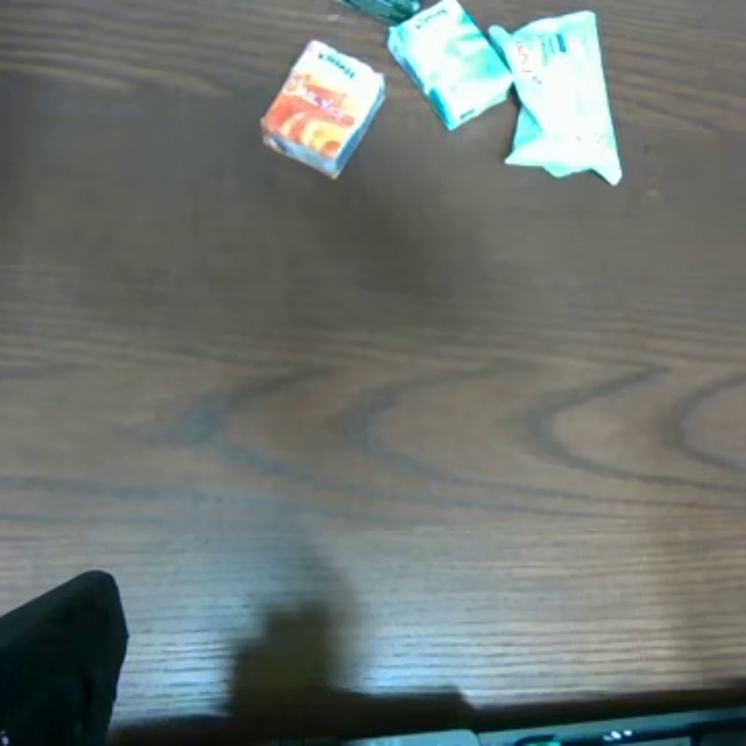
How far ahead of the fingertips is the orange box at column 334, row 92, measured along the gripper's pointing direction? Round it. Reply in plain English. Something like 39 centimetres.
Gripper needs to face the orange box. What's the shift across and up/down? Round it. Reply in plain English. Roughly 7 centimetres to the left and 5 centimetres up.
